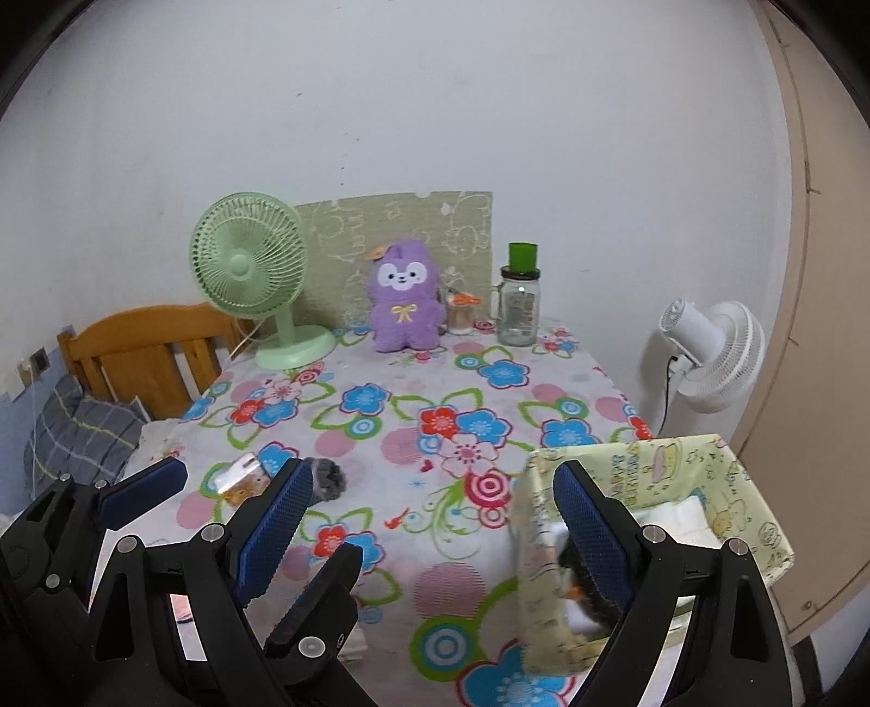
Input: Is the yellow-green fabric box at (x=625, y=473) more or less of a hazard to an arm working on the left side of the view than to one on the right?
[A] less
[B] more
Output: A
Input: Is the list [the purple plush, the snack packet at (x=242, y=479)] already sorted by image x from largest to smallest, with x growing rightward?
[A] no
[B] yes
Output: B
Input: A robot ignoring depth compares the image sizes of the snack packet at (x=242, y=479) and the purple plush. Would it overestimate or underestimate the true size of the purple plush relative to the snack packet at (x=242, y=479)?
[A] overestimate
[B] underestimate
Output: B
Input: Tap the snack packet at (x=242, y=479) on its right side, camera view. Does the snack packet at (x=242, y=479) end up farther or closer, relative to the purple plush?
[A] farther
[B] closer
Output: A
